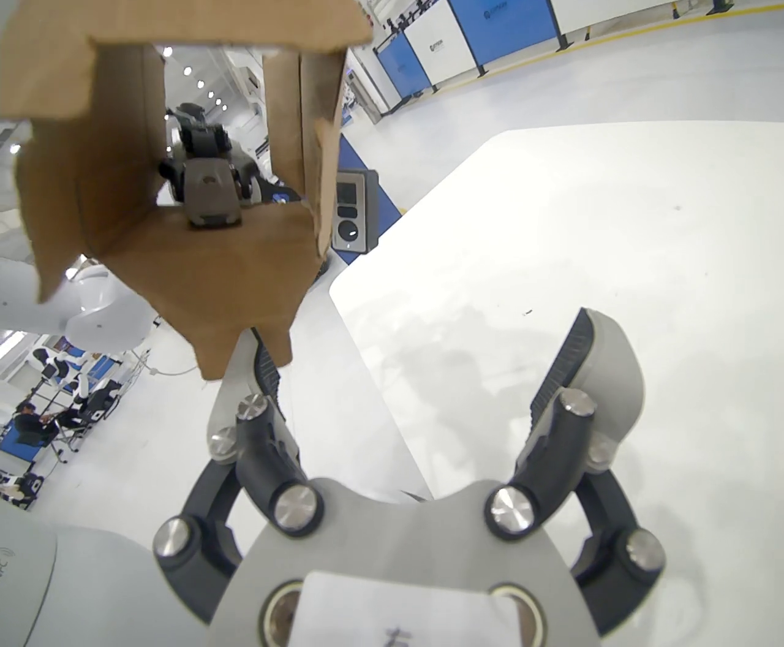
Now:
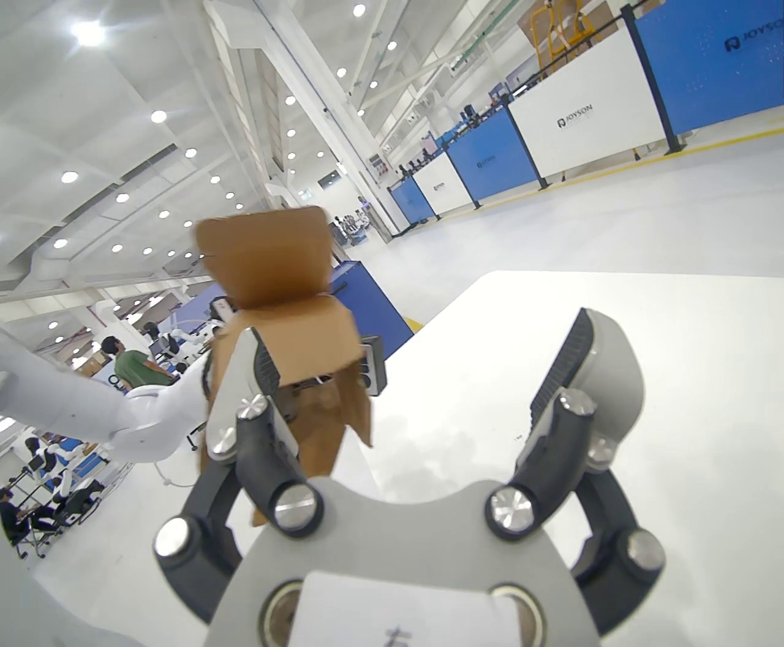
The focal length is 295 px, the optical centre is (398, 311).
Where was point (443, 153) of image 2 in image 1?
[442, 1]
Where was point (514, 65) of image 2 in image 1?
out of view
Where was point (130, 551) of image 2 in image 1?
[154, 439]
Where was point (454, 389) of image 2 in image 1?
[455, 264]
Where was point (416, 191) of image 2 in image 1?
[408, 53]
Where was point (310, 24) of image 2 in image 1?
out of view
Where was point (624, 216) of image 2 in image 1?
[654, 83]
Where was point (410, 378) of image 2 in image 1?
[403, 257]
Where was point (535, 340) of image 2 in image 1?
[556, 202]
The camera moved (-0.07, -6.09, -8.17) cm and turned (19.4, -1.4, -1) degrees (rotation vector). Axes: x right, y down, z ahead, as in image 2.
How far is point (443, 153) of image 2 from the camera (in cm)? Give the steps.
In image 1: (442, 1)
Lens distortion: too large to triangulate
Depth by eye: about 458.5 cm
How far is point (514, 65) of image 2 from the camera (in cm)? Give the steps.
In image 1: out of view, so can't triangulate
Depth by eye: about 439.1 cm
